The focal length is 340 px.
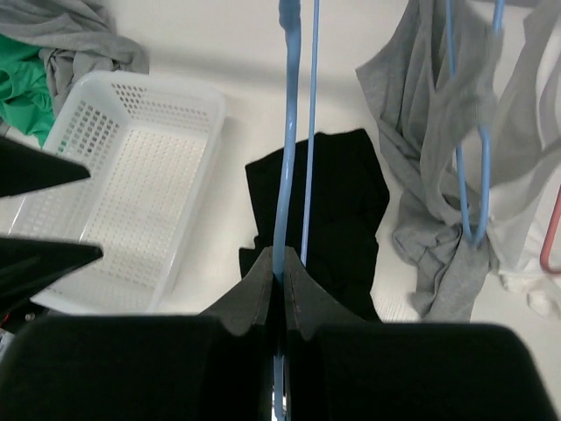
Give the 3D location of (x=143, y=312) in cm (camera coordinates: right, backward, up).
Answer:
(-19.0, -46.8, -13.4)

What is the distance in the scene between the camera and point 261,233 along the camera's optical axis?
52.8 centimetres

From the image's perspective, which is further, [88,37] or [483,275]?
[88,37]

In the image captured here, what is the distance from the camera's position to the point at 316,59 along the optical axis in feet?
1.982

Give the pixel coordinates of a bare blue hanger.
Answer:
(287, 132)

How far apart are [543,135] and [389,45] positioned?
8.66 inches

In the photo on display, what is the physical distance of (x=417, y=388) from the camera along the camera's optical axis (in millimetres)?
30

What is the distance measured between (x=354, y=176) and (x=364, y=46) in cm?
25.5

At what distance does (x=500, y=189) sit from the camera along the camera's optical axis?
301mm

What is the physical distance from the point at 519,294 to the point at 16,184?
1.903ft

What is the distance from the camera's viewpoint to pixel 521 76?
328mm

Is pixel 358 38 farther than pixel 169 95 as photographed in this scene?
Yes

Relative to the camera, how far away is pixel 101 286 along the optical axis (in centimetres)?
52.9

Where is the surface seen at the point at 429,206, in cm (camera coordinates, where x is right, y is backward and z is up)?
(15.3, -35.4, 0.9)

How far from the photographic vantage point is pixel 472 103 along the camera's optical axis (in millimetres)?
173

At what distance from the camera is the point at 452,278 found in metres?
0.429

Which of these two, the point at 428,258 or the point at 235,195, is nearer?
the point at 428,258
